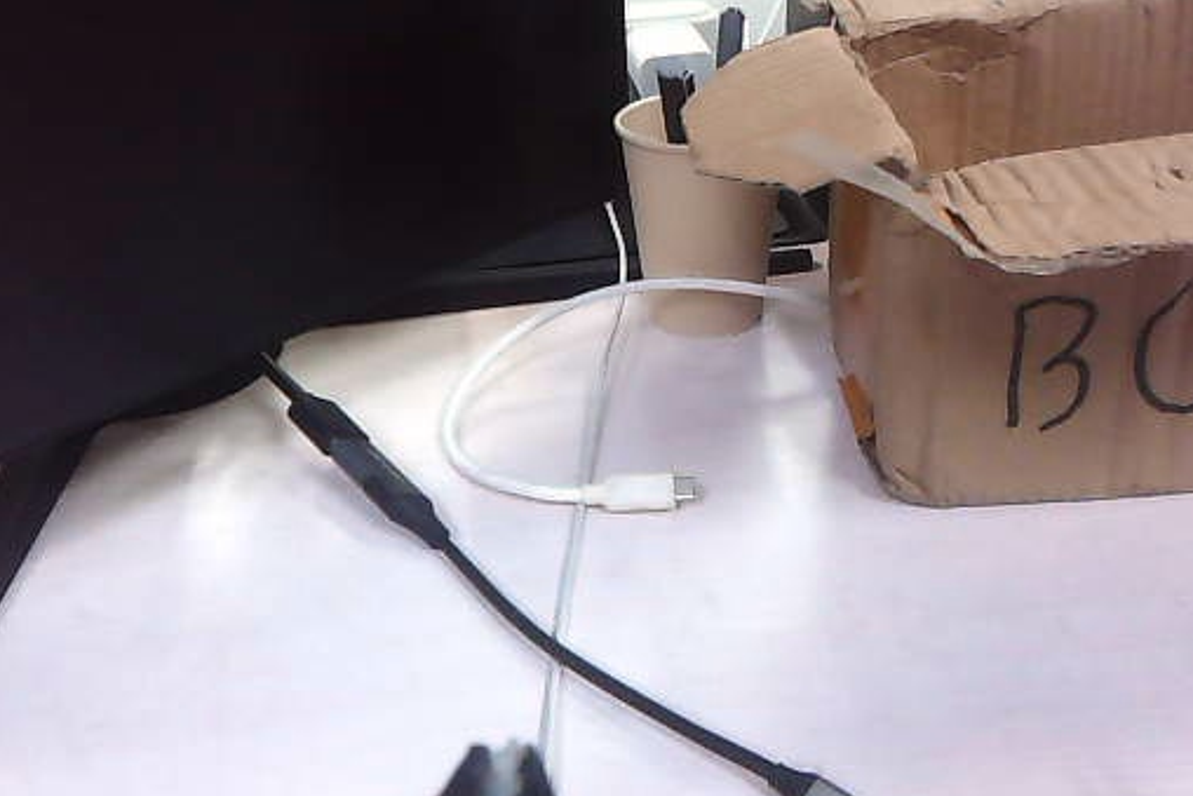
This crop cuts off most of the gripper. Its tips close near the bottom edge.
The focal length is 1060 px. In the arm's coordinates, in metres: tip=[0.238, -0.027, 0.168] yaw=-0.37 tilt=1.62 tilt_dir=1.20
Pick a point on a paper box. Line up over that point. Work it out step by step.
Paper box: pixel (1109, 329)
Going straight down, the gripper lands: below the image
Error right in the image ≈ 0.160 m
Error up in the image ≈ 0.237 m
Image right, in the arm's axes = (cos(yaw), sin(yaw)) = (cos(-0.37), sin(-0.37)) = (0.932, -0.362)
Image up, in the arm's axes = (-sin(yaw), cos(yaw)) = (0.362, 0.932)
Move = error right × image right + error up × image up = 0.160 × (0.932, -0.362) + 0.237 × (0.362, 0.932) = (0.235, 0.163) m
New position = tip + move = (0.238, -0.027) + (0.235, 0.163) = (0.473, 0.136) m
Distance to move = √(0.235² + 0.163²) = 0.286 m
Already lined up (within 0.02 m)? 0.286 ≥ 0.02, so no
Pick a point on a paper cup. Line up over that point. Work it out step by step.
Paper cup: pixel (691, 221)
Going straight down, the gripper lands: below the image
Error right in the image ≈ 0.037 m
Error up in the image ≈ 0.360 m
Image right, in the arm's axes = (cos(yaw), sin(yaw)) = (cos(-0.37), sin(-0.37)) = (0.932, -0.362)
Image up, in the arm's axes = (-sin(yaw), cos(yaw)) = (0.362, 0.932)
Move = error right × image right + error up × image up = 0.037 × (0.932, -0.362) + 0.360 × (0.362, 0.932) = (0.165, 0.322) m
New position = tip + move = (0.238, -0.027) + (0.165, 0.322) = (0.403, 0.295) m
Distance to move = √(0.165² + 0.322²) = 0.362 m
Already lined up (within 0.02 m)? 0.362 ≥ 0.02, so no
